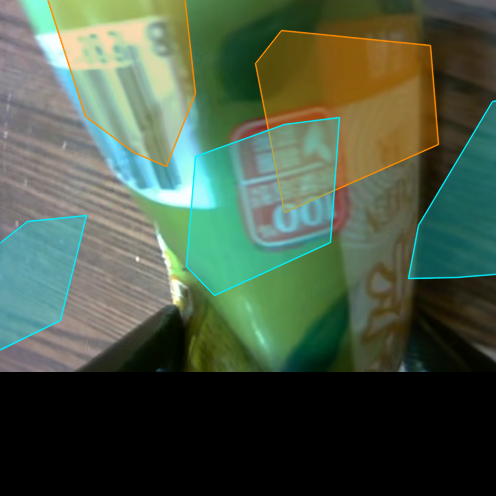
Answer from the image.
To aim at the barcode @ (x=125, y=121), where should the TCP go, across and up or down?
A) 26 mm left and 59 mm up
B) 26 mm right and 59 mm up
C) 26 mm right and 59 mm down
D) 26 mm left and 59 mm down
A
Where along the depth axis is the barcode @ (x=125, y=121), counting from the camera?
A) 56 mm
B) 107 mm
A
